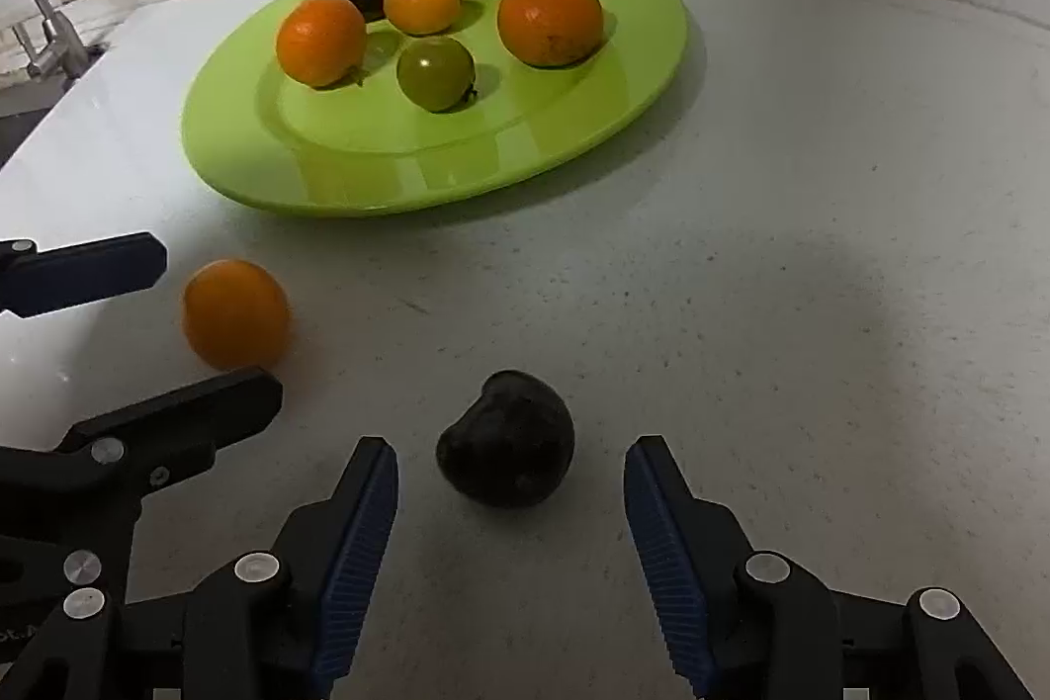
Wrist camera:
In a coordinate system for this image where y increases upward, would the dark fruit at (506, 452) get a higher y value than the orange at (233, 312)?
No.
Which way would you flick the dark fruit at (506, 452), left or right from the camera's view, to shrink its gap to the orange at (233, 312)?
Left.
If someone meant to list the orange at (233, 312) and the dark fruit at (506, 452) from right to left but mistakenly went left to right, which would they name first, the dark fruit at (506, 452) or the orange at (233, 312)?
The orange.
